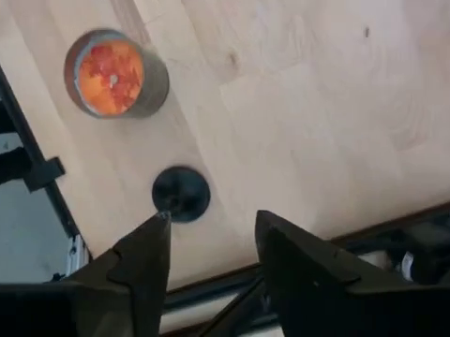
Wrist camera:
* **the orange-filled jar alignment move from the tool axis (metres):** left: 0.071, then up: 0.042
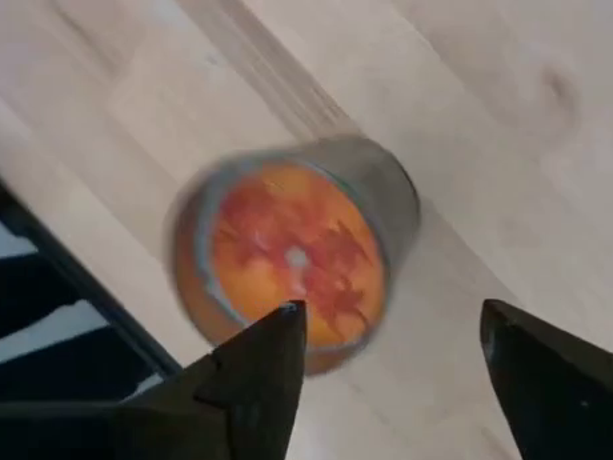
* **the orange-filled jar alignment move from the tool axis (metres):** left: 0.028, then up: 0.013
